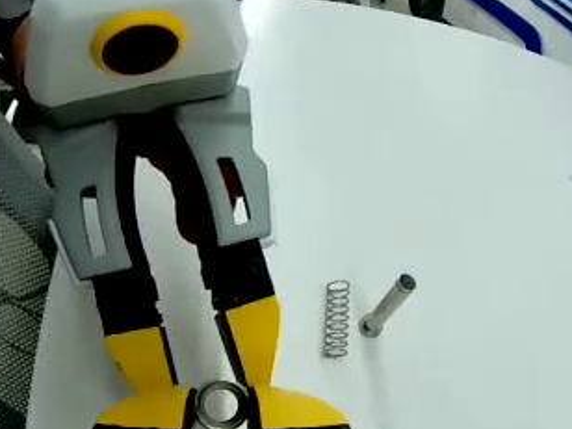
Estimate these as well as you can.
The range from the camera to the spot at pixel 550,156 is 46.3 centimeters.
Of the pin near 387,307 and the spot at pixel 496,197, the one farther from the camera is the spot at pixel 496,197.
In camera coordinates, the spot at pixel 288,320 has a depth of 24.7 centimeters.
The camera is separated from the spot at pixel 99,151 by 13.1 centimeters.
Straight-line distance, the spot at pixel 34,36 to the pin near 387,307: 21.6 centimeters.
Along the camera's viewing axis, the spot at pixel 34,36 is 8.2 centimeters out.
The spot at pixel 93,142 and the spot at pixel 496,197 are 38.2 centimeters apart.
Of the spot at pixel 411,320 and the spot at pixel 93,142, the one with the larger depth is the spot at pixel 411,320.
